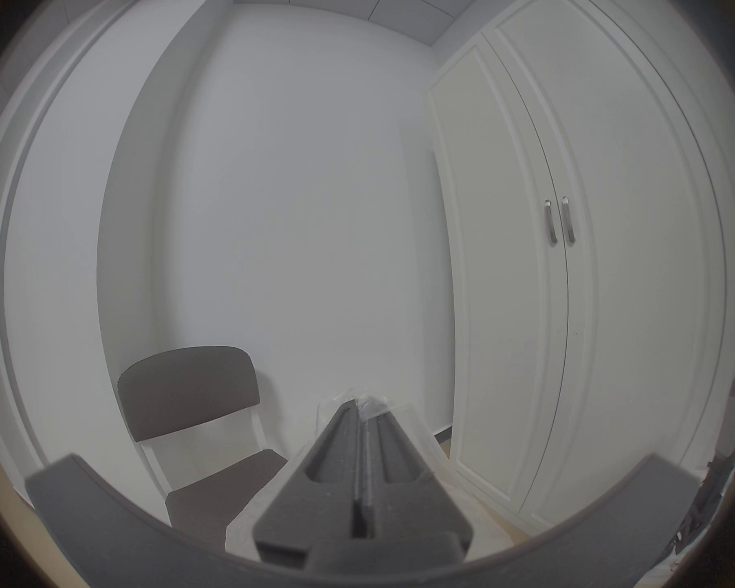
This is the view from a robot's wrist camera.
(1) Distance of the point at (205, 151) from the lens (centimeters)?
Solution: 56.1 cm.
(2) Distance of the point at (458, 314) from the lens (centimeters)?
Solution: 71.7 cm.
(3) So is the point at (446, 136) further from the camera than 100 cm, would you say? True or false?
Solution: False.
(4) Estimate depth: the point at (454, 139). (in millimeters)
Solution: 599 mm.
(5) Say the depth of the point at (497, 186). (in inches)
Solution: 20.1 in.
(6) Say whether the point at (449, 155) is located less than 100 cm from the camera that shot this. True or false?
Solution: True.
